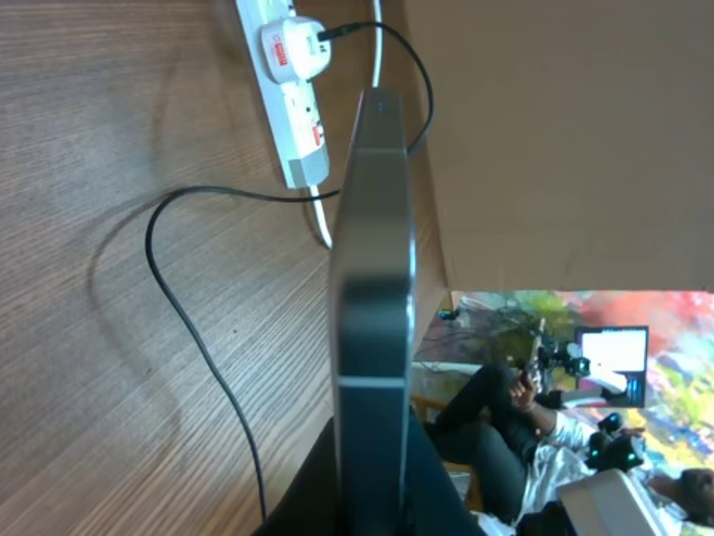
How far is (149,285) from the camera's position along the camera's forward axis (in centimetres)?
34.2

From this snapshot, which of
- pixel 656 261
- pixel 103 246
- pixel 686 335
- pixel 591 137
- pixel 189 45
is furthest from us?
pixel 686 335

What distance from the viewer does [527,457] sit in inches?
64.36

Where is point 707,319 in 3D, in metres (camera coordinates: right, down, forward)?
(1.637, 0.240, 2.168)

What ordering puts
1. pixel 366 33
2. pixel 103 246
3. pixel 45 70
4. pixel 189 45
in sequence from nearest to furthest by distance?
pixel 45 70, pixel 103 246, pixel 189 45, pixel 366 33

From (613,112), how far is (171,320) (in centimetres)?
68.2

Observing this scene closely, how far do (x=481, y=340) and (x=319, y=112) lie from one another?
2.034 metres

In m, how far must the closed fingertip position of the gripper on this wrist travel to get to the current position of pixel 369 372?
0.045

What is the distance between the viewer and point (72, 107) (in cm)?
29.3

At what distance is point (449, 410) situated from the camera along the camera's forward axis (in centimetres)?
182.5

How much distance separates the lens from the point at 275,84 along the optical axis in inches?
17.12

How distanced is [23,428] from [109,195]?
0.472ft

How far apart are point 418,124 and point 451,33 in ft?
0.480

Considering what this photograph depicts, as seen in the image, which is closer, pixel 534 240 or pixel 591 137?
pixel 591 137

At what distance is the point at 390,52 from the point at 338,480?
72.8cm

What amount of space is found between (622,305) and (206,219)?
2356mm

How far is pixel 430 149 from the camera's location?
844mm

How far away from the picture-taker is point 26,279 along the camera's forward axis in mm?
271

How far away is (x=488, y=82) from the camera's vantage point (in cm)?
75.4

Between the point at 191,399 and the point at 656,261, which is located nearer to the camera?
the point at 191,399

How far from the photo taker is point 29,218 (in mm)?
272

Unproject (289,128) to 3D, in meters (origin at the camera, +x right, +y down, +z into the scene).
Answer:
(-0.063, -0.130, 0.452)

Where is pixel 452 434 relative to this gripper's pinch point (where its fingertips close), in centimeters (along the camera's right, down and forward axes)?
(33.8, 55.5, 160.0)

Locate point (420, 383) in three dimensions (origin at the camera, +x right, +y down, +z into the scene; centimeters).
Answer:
(29.1, 52.9, 220.1)

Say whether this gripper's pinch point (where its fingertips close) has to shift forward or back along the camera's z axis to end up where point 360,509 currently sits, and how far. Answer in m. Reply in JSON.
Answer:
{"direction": "back", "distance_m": 0.030}

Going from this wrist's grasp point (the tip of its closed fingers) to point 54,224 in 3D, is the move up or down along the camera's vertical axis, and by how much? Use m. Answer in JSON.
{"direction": "up", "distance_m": 0.059}
